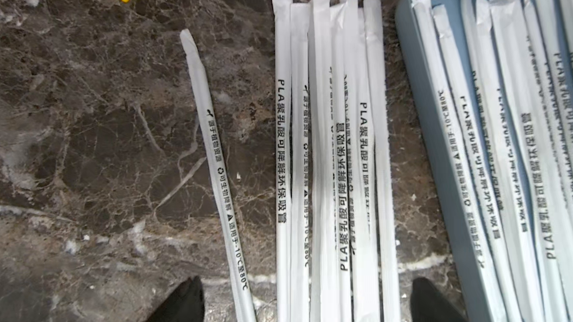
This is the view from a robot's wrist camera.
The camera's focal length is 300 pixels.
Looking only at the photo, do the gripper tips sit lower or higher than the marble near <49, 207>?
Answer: The gripper tips are lower in the photo.
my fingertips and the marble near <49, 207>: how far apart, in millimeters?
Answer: I'd put it at 193mm.
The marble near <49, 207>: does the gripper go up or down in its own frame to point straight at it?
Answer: Shift down.
